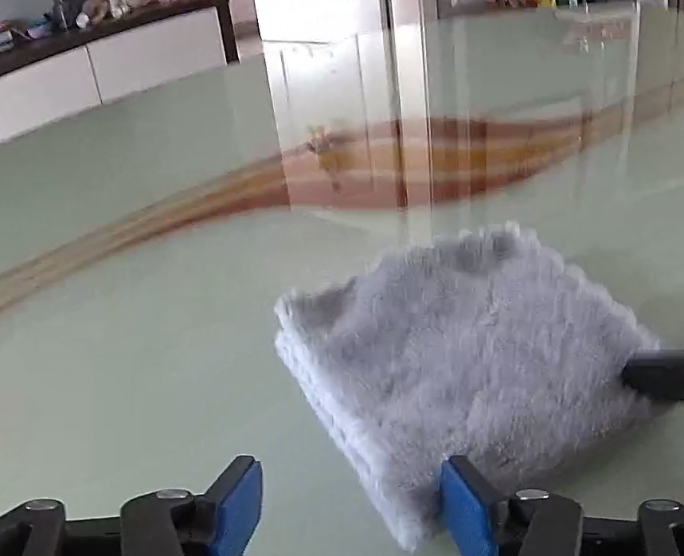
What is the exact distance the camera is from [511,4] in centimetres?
213.1

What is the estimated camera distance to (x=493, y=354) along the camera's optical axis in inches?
8.02

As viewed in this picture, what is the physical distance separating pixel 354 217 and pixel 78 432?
18.6 centimetres

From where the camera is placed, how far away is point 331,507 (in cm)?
18.3

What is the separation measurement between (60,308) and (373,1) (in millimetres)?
2426

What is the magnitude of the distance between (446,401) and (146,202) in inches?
10.51

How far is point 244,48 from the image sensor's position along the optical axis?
2791mm

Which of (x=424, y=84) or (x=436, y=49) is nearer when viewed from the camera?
(x=424, y=84)

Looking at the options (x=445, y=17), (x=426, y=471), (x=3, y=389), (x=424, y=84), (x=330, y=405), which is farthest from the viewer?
(x=445, y=17)

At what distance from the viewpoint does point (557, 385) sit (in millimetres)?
190

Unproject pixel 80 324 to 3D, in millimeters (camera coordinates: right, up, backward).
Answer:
(-131, -21, -279)

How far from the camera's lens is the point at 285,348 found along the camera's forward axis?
23.1cm

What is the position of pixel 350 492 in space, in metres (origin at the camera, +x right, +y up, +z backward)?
(0.003, -0.070, -0.187)

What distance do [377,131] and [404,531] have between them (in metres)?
0.323

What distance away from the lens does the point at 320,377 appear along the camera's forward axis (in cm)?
20.7

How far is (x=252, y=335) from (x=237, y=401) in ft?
0.129

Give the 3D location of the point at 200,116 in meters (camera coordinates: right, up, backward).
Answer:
(-0.125, 0.145, -0.509)

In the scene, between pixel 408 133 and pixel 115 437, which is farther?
pixel 408 133

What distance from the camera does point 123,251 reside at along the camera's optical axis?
333mm

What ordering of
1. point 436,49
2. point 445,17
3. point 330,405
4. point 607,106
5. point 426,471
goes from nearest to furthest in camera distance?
1. point 426,471
2. point 330,405
3. point 607,106
4. point 436,49
5. point 445,17

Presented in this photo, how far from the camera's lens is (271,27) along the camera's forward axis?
9.313ft

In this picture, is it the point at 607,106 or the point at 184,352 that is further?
the point at 607,106

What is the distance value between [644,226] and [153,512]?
0.965 ft
